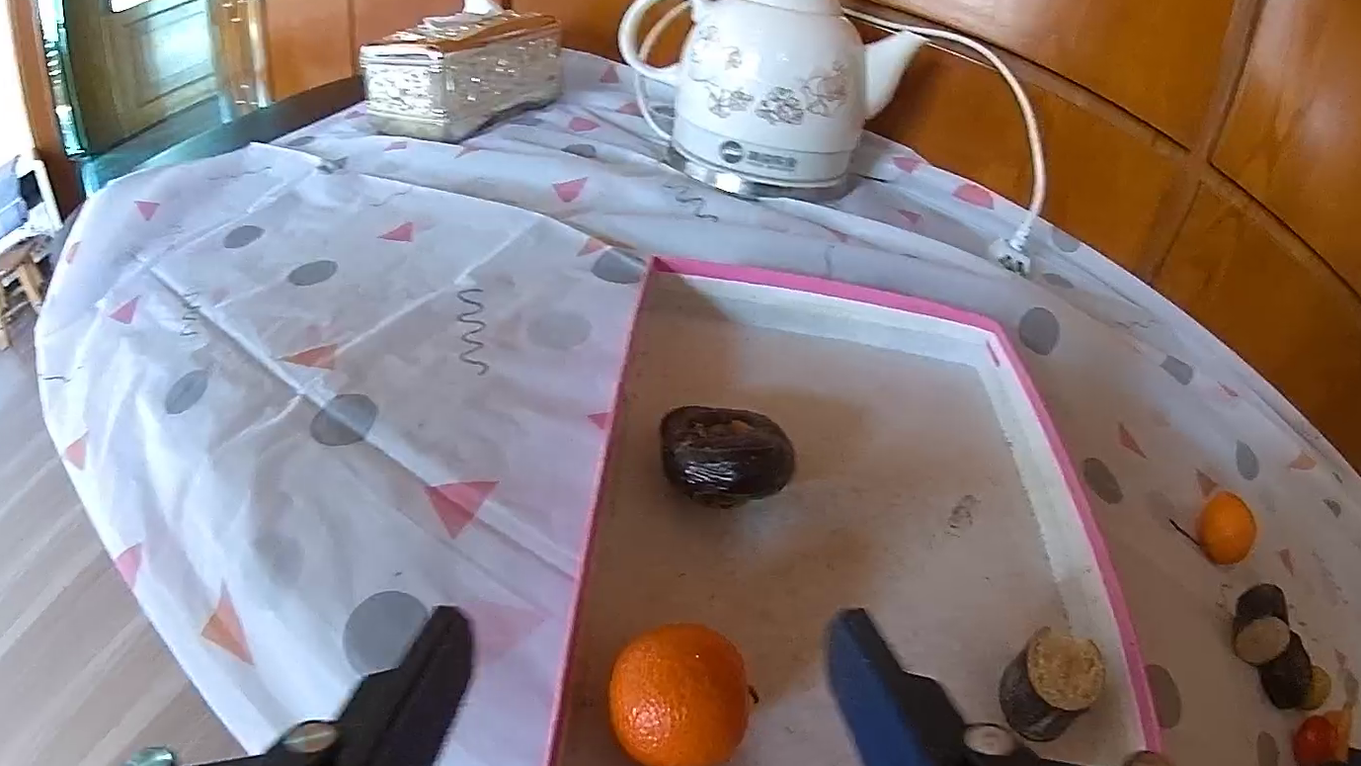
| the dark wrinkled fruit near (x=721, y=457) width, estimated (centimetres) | 4.4 |
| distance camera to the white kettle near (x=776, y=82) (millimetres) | 354 |
